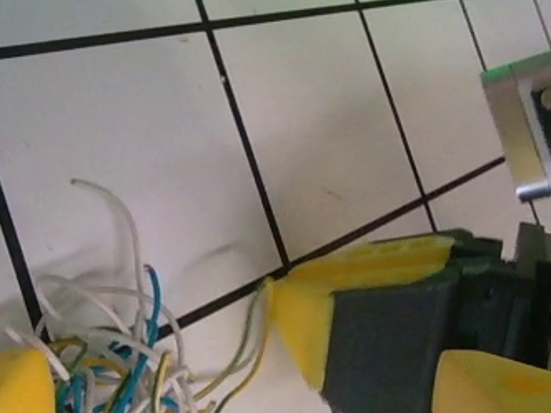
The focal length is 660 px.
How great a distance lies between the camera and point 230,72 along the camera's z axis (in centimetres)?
25.7

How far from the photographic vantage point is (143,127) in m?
0.226

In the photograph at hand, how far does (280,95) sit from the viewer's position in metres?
0.274

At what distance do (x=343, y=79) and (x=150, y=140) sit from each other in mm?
113

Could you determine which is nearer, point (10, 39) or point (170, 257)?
point (10, 39)

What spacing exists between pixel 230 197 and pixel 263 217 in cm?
1.7

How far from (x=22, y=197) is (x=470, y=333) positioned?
13.8cm

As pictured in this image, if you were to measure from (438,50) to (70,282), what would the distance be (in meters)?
0.248

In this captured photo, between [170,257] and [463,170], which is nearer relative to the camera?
[170,257]

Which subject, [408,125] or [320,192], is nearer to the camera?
[320,192]

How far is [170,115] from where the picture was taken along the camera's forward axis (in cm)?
23.4

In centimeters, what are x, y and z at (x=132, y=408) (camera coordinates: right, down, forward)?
(-4.1, 5.7, 18.9)

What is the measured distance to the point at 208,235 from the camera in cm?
23.8

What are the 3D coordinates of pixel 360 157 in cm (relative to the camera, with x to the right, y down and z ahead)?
(3.8, -2.3, 30.2)

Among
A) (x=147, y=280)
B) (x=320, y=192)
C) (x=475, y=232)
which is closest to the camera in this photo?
(x=147, y=280)

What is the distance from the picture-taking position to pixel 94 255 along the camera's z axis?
206 millimetres

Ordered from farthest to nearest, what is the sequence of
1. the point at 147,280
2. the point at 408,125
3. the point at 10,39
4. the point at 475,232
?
the point at 475,232
the point at 408,125
the point at 147,280
the point at 10,39

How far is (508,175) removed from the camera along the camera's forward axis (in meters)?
0.387

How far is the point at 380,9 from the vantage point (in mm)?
333

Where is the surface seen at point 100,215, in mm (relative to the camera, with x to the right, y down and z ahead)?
(-56, 3, 210)

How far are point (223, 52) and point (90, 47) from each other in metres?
0.059

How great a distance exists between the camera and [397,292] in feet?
0.658

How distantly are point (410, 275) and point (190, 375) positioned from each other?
0.259ft
